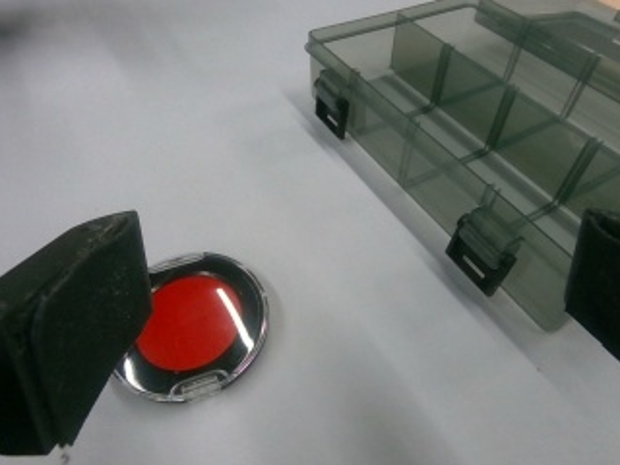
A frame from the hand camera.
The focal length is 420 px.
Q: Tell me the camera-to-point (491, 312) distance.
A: 0.169 metres
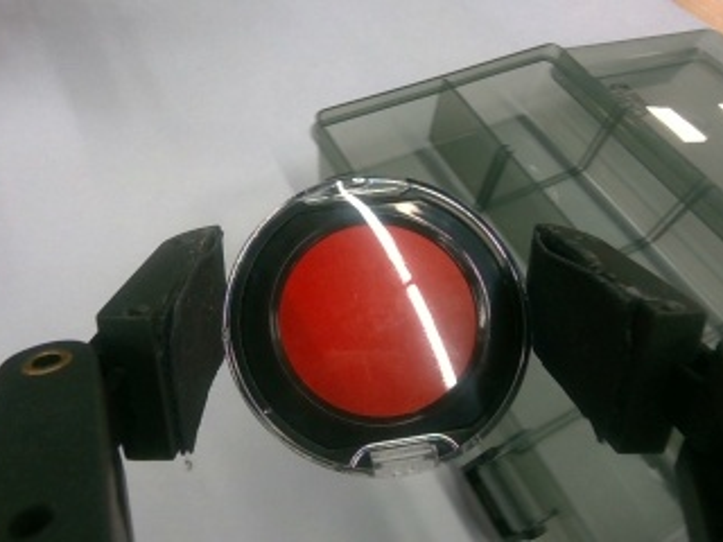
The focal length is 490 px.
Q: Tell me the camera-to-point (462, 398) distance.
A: 0.084 metres
